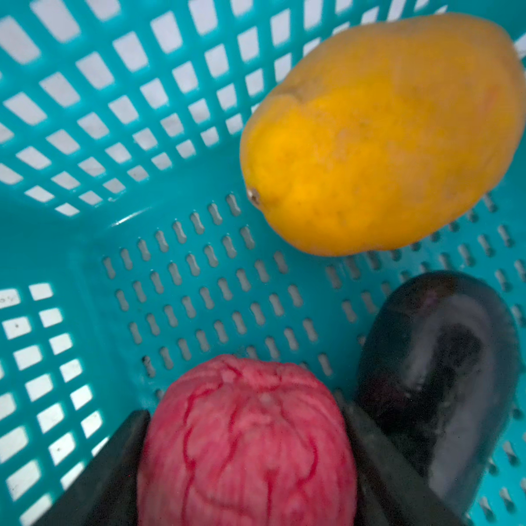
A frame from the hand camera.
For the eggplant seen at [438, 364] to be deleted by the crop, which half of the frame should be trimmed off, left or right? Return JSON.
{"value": "right"}

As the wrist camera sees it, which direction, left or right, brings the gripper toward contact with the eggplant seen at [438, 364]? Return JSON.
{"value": "right"}

